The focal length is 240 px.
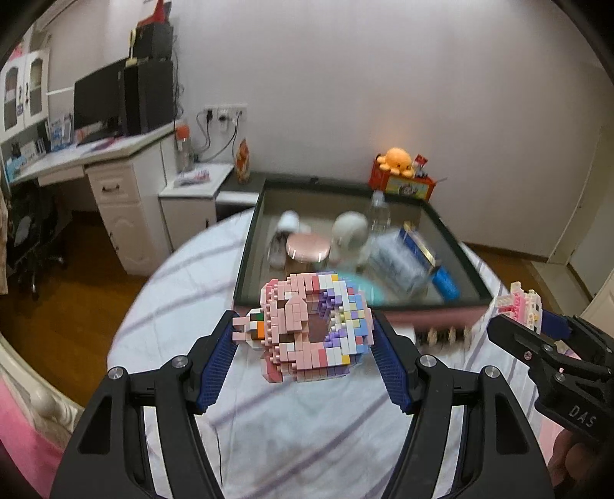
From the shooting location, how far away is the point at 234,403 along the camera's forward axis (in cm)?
16.1

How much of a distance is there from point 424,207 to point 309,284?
35.0 cm

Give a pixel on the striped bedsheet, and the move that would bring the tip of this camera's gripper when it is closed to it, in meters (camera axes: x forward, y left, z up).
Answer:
(307, 434), offset (0.018, -0.005, -0.110)

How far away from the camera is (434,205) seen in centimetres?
142.8

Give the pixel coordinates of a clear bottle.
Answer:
(378, 211)

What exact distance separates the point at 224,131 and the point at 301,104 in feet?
1.454

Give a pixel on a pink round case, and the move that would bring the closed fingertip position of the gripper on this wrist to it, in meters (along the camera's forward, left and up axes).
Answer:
[307,248], offset (0.107, -0.006, 0.039)

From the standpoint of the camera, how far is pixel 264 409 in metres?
0.161

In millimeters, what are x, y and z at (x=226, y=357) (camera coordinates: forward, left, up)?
(94, 33, -46)

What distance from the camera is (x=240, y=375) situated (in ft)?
0.600

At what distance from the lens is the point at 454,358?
20.6 cm

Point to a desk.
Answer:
(96, 157)

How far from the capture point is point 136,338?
186mm

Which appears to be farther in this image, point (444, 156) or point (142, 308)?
point (444, 156)

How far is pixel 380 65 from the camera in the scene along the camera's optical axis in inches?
35.36

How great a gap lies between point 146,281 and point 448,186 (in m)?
1.965

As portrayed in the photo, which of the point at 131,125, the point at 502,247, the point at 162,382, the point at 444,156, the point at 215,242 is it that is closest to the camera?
the point at 162,382

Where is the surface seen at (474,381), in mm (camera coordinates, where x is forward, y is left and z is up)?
(60, -65, -48)

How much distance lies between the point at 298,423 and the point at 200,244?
0.255 m

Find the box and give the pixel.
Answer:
(390, 314)

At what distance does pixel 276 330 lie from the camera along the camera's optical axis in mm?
94

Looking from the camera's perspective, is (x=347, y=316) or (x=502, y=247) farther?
(x=502, y=247)
